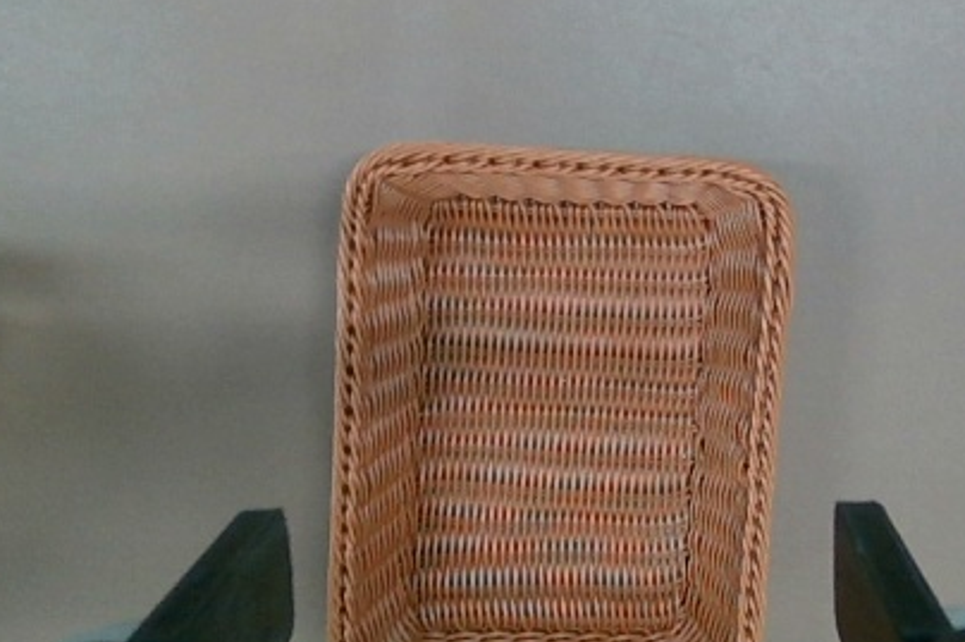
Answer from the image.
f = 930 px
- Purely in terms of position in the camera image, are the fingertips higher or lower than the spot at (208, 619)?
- higher
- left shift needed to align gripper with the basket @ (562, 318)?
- yes
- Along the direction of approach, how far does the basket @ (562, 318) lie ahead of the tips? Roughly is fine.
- about 15 inches
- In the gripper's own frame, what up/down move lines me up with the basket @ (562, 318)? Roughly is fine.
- down: 3 inches
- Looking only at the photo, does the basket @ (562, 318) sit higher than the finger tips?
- yes
